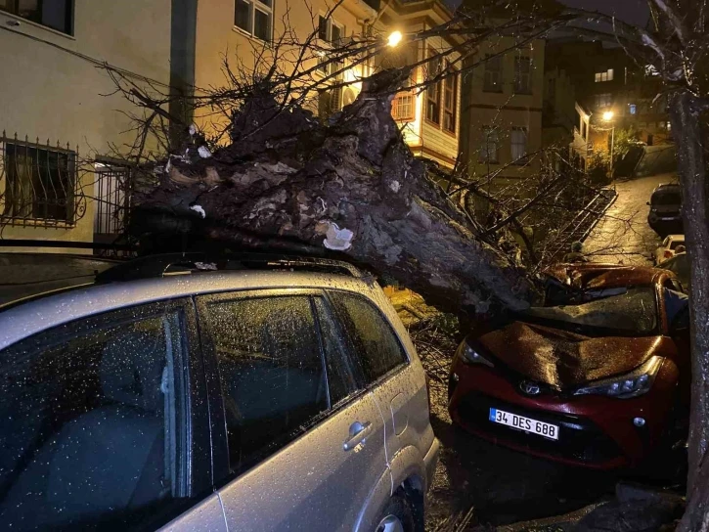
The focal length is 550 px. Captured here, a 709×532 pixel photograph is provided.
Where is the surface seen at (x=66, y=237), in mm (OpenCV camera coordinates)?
(-4367, -437, 8363)

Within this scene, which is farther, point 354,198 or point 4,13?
point 4,13

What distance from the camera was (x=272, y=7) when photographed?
471 inches

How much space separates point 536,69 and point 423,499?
27891mm

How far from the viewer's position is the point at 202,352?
5.52 feet

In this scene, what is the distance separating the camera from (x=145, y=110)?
913 centimetres

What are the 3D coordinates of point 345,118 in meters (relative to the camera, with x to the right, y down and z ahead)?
(-0.08, -1.26, 4.74)

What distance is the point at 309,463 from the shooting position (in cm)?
193

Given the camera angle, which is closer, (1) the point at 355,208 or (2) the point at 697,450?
(2) the point at 697,450

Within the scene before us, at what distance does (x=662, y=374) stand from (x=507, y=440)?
4.44 ft

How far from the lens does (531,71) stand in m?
26.9

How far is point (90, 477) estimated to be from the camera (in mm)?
1472

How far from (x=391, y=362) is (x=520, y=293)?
3454 millimetres

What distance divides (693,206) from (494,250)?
267 centimetres

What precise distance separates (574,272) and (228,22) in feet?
26.5

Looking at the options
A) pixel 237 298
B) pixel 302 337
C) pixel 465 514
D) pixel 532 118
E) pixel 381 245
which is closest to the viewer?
pixel 237 298

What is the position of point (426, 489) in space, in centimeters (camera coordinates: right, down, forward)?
(40, 123, 305)

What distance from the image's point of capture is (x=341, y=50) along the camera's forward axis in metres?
3.99

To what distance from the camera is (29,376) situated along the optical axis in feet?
4.23

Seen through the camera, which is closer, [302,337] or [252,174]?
[302,337]

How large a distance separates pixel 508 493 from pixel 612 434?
938mm

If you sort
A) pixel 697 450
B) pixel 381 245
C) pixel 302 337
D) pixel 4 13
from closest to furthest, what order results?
pixel 302 337 < pixel 697 450 < pixel 381 245 < pixel 4 13

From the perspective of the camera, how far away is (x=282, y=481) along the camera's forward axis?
5.83ft
